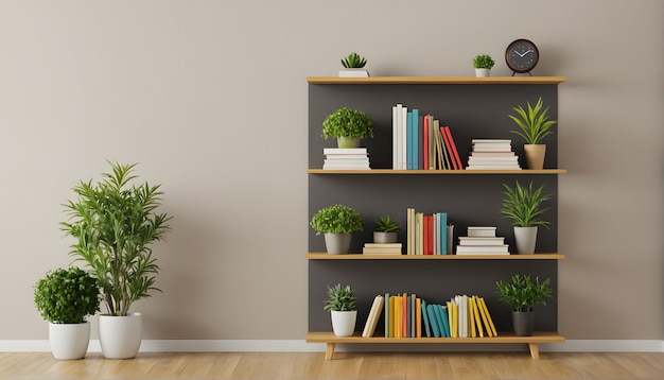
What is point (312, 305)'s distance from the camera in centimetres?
542

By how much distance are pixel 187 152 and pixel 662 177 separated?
116 inches

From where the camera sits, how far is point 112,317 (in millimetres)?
5109

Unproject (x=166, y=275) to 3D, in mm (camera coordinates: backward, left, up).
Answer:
(-5438, 1033, -531)

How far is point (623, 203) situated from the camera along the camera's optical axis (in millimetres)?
5398

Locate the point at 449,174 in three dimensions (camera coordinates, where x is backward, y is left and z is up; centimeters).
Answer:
(-540, -72, 10)

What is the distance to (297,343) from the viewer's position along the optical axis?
5.43m

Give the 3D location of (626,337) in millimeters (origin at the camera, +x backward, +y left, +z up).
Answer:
(-5406, -1821, -909)

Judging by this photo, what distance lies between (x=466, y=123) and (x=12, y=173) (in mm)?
2860

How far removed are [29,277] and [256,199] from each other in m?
1.51

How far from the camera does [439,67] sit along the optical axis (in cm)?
541

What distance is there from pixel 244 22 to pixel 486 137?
166 centimetres

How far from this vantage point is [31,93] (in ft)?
18.0

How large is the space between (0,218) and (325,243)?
6.73 feet

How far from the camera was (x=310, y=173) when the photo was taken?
538 centimetres

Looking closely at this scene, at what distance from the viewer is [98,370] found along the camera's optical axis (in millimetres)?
4844

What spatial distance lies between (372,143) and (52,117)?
2.02 metres

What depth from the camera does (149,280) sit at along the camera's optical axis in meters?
5.27
